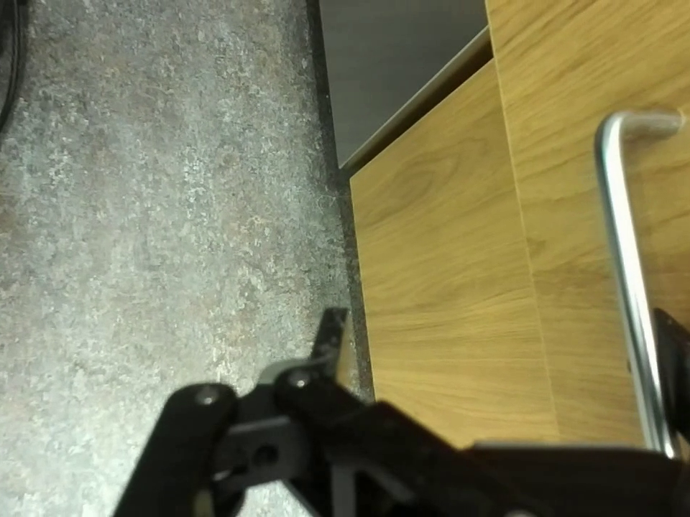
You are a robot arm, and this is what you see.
z offset point (x=142, y=111) from point (x=434, y=57): 30 cm.
z offset the floor at pixel (x=139, y=216) from point (x=468, y=136): 30 cm.
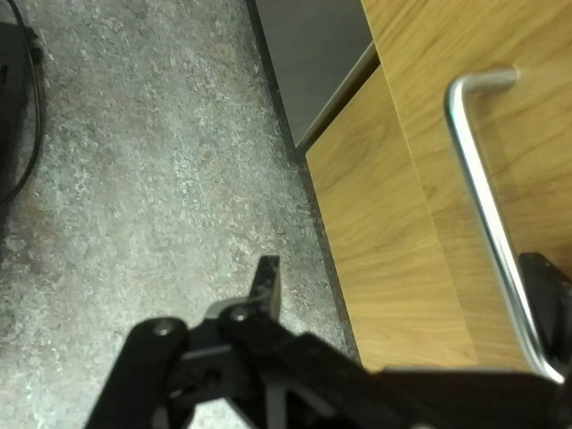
z offset point (x=136, y=45) from point (x=266, y=340): 83 cm.
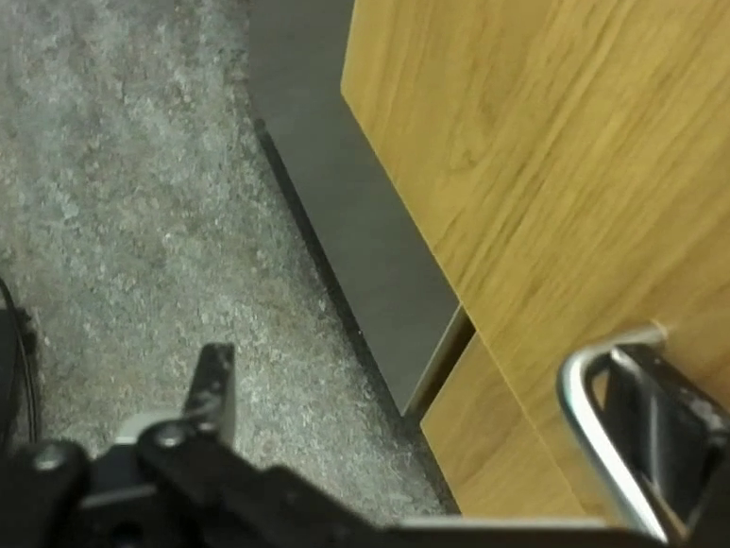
z offset point (x=157, y=297) from point (x=388, y=348): 17 cm.
